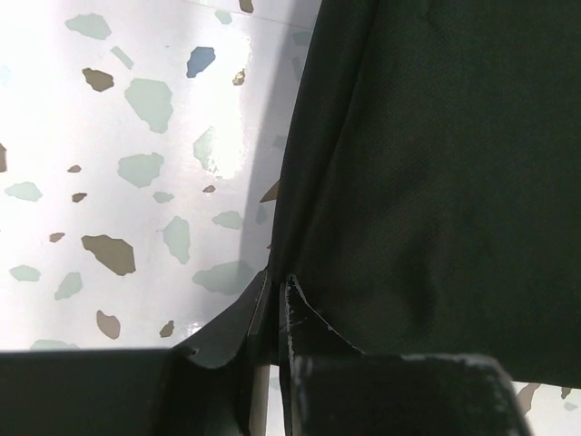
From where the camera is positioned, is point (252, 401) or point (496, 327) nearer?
point (252, 401)

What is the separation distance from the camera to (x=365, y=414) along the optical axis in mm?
30

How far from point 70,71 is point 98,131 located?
26mm

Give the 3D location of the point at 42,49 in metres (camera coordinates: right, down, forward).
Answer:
(-0.104, -0.070, 0.143)

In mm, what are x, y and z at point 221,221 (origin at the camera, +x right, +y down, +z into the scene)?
(-34, 0, 159)

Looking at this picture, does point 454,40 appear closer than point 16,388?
No

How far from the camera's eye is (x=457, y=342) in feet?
0.561

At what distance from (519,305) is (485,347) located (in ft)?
0.088

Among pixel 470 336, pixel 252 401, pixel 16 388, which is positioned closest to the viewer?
pixel 16 388

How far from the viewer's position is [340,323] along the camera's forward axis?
16.3cm

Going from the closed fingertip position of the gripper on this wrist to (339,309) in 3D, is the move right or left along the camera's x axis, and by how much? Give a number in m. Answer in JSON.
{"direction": "right", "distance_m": 0.028}

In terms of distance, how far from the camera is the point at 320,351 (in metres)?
0.073

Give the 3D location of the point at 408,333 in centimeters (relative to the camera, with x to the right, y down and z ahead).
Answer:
(5.3, 5.3, 16.6)

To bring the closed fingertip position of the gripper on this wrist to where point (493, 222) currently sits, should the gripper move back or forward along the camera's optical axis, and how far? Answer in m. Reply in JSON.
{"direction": "forward", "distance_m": 0.022}

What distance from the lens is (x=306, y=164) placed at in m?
0.147

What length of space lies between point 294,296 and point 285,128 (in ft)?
0.266

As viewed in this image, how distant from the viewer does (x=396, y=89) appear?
0.520ft

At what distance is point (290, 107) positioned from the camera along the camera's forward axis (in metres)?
0.159

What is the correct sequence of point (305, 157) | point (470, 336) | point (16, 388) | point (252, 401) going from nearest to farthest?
1. point (16, 388)
2. point (252, 401)
3. point (305, 157)
4. point (470, 336)

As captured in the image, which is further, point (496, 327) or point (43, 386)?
point (496, 327)

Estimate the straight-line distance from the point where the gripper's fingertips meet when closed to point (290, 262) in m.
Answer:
0.011

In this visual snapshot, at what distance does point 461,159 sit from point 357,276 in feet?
0.243

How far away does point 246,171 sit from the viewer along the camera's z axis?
0.159m

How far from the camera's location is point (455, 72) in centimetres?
16.1

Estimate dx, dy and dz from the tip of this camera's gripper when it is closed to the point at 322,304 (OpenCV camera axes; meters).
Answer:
(0.020, 0.014, 0.015)

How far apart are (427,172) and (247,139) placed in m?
0.084

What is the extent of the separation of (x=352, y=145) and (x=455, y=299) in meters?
0.089
